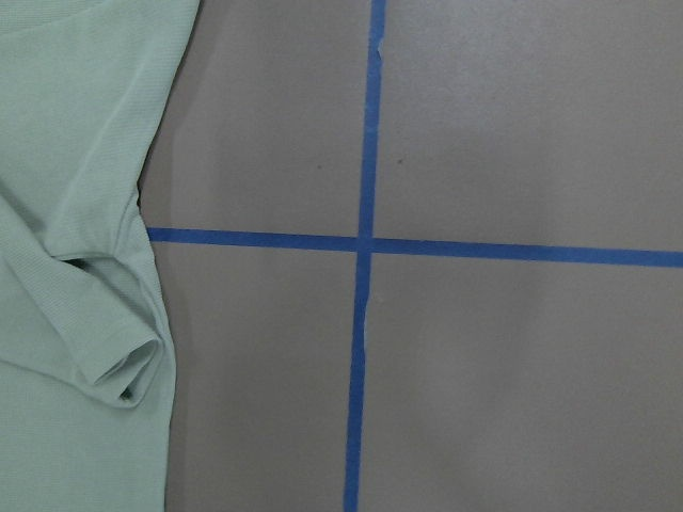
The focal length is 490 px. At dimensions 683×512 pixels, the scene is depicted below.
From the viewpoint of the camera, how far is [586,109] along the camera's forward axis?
319 millimetres

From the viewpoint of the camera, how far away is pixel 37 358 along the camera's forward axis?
35.5 cm

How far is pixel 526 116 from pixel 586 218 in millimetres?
76

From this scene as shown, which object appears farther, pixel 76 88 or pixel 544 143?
pixel 76 88

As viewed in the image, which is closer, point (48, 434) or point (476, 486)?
point (476, 486)

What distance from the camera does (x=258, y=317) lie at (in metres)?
0.34

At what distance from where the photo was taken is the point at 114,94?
35.5cm

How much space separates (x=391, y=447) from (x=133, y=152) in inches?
10.50

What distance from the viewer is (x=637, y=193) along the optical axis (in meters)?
0.31

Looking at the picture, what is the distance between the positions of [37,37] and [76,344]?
228 millimetres

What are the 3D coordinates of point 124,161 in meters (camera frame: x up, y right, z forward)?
(0.065, -0.152, 0.344)

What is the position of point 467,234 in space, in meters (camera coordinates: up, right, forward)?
(0.013, 0.082, 0.325)

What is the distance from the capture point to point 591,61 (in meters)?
0.32

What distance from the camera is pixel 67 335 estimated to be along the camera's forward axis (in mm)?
344

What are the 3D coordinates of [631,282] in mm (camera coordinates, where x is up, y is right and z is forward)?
(-18, 183, 312)

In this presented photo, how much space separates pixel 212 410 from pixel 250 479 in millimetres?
53

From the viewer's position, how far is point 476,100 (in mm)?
327

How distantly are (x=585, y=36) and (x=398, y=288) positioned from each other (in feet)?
0.67

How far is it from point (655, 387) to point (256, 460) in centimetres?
26.2

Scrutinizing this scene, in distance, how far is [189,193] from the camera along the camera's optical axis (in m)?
0.35
